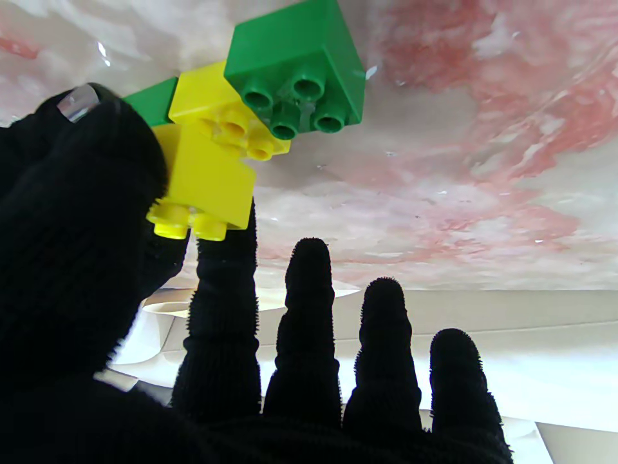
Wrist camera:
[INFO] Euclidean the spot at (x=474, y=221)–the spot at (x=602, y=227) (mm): 72
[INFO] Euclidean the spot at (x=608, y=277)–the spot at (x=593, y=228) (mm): 130
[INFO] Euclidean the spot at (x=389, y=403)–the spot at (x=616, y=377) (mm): 311
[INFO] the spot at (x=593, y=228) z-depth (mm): 224
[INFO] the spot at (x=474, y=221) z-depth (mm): 233
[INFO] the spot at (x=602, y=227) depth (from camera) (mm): 223
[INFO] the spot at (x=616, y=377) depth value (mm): 312
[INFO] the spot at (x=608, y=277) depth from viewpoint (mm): 315
